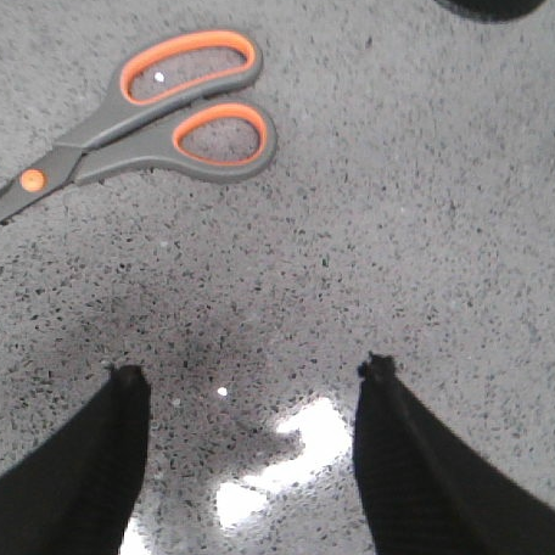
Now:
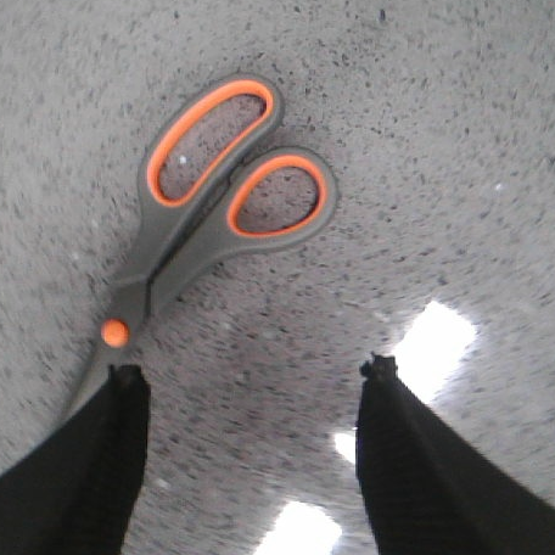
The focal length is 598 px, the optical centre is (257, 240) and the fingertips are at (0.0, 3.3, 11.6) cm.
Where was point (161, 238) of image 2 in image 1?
[110, 125]
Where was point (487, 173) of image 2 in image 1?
[398, 195]
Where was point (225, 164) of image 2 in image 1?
[191, 92]
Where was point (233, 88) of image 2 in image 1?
[225, 38]
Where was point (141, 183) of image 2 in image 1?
[115, 78]
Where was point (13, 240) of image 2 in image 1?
out of view
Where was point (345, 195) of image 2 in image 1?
[278, 162]
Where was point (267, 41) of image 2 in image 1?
[270, 20]
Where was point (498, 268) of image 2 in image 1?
[373, 272]
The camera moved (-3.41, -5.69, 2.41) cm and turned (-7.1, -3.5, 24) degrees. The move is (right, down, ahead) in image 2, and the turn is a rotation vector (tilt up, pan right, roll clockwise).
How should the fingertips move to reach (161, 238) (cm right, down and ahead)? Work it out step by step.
Same point in image 1: (110, 125)
Lens distortion: small
Without the rotation = (110, 125) rotated by (7.1, 3.5, -24) degrees = (94, 114)
Parallax in y = 114 − 238 = -124 px
Pixels from centre = 114 − 240 = -126 px
Depth = (focal length × move down − pixels from centre × move ahead) ÷ parallax = (598 × (-5.69) − (-126) × 2.41) ÷ (-124) = (-3402.62 − (-303.66)) ÷ (-124) = -3098.96 ÷ (-124) = 25.0 cm
Right of the camera = (x − centre x) × depth ÷ focal length = (161 − 257) × 25.0 ÷ 598 = -4.0 cm
Down from the camera = (y − centre y) × depth ÷ focal length = (238 − 240) × 25.0 ÷ 598 = -0.1 cm
Offset = (right, down, depth) − fingertips = (-4.0, -0.1, 25.0) − (0.0, 3.3, 11.6) = (-4.0, -3.4, 13.4) cm
Between the fingers? no
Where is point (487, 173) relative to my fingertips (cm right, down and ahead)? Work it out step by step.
Same point in image 1: (398, 195)
Lens distortion: small
Without the rotation = (398, 195) rotated by (7.1, 3.5, -24) degrees = (392, 56)
Parallax in y = 56 − 173 = -117 px
Pixels from centre = 56 − 240 = -184 px
Depth = (focal length × move down − pixels from centre × move ahead) ÷ parallax = (598 × (-5.69) − (-184) × 2.41) ÷ (-117) = (-3402.62 − (-443.44)) ÷ (-117) = -2959.18 ÷ (-117) = 25.3 cm
Right of the camera = (x − centre x) × depth ÷ focal length = (487 − 257) × 25.3 ÷ 598 = 9.7 cm
Down from the camera = (y − centre y) × depth ÷ focal length = (173 − 240) × 25.3 ÷ 598 = -2.8 cm
Offset = (right, down, depth) − fingertips = (9.7, -2.8, 25.3) − (0.0, 3.3, 11.6) = (9.7, -6.1, 13.7) cm
Between the fingers? no
